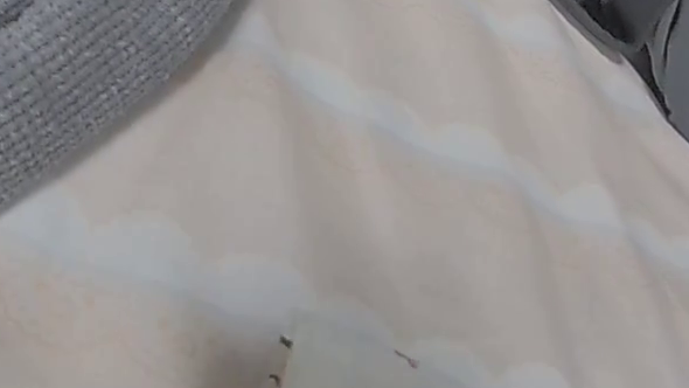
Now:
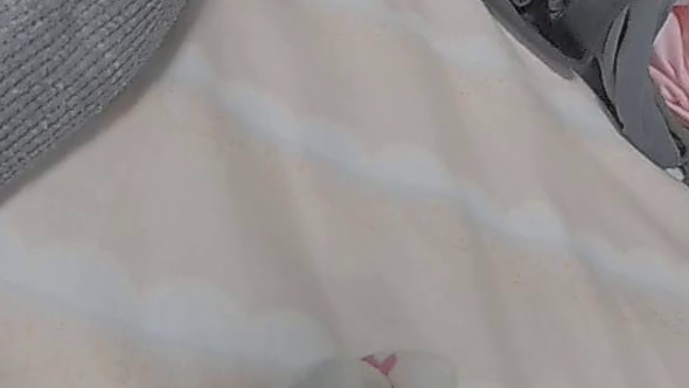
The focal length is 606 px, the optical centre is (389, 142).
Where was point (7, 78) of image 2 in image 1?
[78, 40]
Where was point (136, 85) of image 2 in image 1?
[199, 52]
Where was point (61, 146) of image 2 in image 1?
[124, 112]
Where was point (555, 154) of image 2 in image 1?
[605, 139]
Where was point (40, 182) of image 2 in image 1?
[103, 150]
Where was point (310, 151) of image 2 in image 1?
[372, 125]
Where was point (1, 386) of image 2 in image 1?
[66, 363]
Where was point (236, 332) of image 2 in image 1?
[305, 309]
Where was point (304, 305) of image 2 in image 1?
[371, 283]
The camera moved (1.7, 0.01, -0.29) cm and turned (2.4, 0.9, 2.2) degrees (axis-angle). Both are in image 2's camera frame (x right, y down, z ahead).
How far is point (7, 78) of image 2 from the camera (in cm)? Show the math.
In image 1: (78, 40)
Lens distortion: too large to triangulate
Depth by eye: about 12.2 cm
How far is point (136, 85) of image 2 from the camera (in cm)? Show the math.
In image 1: (199, 52)
Lens distortion: too large to triangulate
Depth by eye: about 17.0 cm
